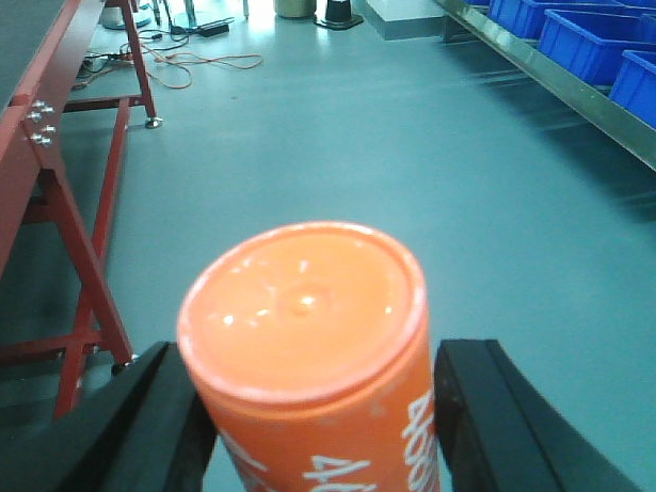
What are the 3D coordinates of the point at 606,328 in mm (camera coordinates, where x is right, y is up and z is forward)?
(783, -230, 1521)

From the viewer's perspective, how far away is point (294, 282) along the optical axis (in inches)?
4.14

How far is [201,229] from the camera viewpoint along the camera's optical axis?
1786 mm

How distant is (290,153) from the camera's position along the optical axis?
6.959ft

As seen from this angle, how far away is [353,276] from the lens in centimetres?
10.5

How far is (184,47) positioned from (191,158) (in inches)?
43.06

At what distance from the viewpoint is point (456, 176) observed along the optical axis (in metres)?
2.018

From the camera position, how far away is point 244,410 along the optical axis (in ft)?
0.292

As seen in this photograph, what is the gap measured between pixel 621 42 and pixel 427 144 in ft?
2.462

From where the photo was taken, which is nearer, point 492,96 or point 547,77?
point 547,77

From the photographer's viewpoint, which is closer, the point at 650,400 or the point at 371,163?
the point at 650,400

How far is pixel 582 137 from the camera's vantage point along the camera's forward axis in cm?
224.1

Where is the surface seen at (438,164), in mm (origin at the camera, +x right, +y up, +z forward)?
(437, 321, 2076)

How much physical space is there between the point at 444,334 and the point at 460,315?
90mm

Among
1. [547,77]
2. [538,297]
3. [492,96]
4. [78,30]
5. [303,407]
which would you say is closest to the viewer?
[303,407]

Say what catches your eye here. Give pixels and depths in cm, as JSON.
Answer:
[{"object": "orange can", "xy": [310, 345], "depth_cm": 9.4}]

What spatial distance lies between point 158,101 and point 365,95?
3.192ft

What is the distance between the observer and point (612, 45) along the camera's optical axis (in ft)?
5.766
